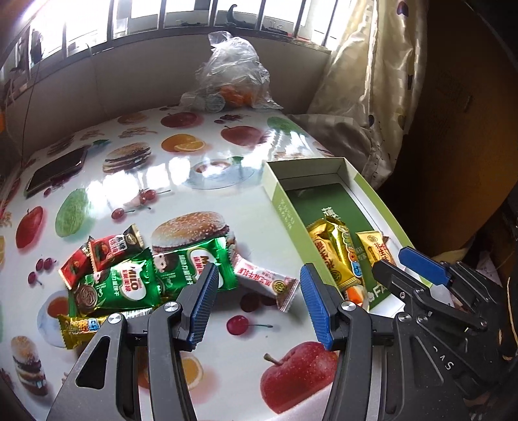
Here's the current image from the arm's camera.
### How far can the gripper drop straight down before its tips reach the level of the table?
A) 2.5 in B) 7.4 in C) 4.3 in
A) 2.5 in

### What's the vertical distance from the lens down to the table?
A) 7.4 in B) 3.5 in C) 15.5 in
A) 7.4 in

